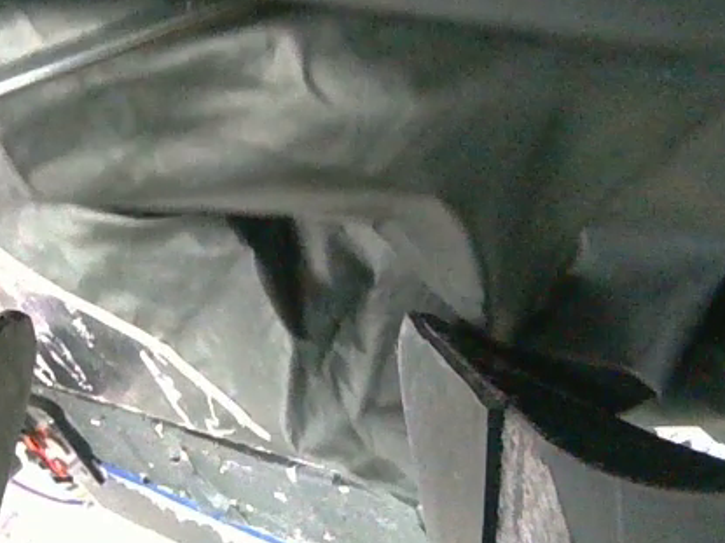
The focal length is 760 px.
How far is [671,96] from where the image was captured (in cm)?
10.8

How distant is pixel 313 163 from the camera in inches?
4.50

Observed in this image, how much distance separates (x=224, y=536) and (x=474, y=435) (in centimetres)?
32.9

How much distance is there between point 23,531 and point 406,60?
0.726m

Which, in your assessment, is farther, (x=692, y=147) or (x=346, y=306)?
(x=346, y=306)

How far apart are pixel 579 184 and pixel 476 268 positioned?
0.020m

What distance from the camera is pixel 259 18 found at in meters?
0.107

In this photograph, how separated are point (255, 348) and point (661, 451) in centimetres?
11.1

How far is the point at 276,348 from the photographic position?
0.177 m

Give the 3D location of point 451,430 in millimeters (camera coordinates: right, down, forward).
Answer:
(13, 24, 117)

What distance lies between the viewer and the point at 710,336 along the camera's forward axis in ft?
0.450

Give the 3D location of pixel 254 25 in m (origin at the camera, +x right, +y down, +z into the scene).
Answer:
(-0.016, -0.036, 0.107)

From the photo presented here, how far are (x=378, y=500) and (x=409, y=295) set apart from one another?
0.139 metres

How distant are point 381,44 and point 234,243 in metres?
0.069

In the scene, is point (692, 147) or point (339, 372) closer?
point (692, 147)

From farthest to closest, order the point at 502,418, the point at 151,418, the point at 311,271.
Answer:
the point at 151,418
the point at 311,271
the point at 502,418

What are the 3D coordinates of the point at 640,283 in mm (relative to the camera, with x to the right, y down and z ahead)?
(42, 2, 125)

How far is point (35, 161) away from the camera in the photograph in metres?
0.131

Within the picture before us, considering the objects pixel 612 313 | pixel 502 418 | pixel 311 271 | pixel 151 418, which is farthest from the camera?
pixel 151 418

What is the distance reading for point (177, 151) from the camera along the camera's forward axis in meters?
0.121

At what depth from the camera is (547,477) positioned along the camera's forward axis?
8.3cm

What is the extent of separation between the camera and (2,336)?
0.124m
